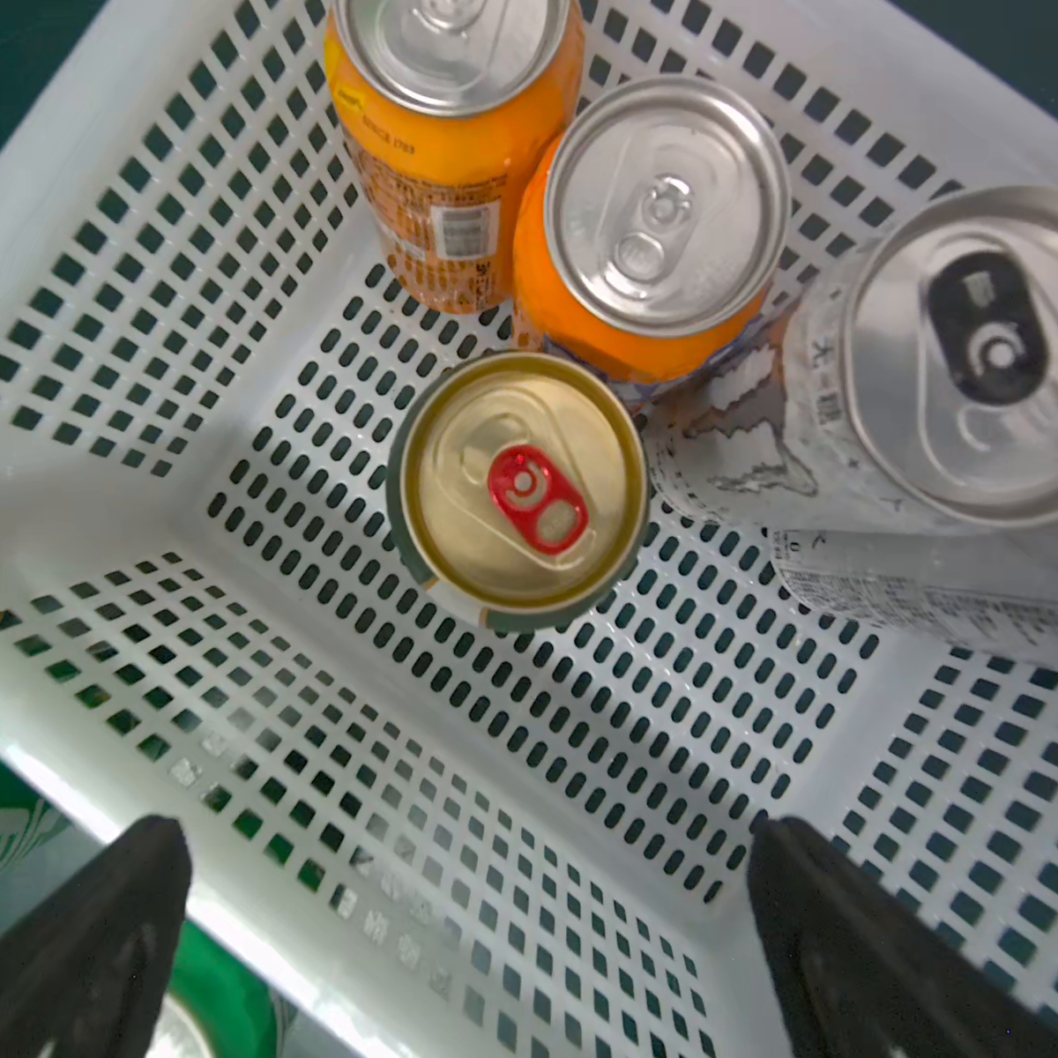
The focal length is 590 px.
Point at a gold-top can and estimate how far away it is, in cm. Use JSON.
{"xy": [519, 457], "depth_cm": 13.3}
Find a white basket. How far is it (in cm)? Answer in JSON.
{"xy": [466, 813], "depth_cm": 21.3}
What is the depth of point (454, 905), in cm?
17.2
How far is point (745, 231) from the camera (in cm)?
13.7
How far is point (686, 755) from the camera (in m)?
0.25
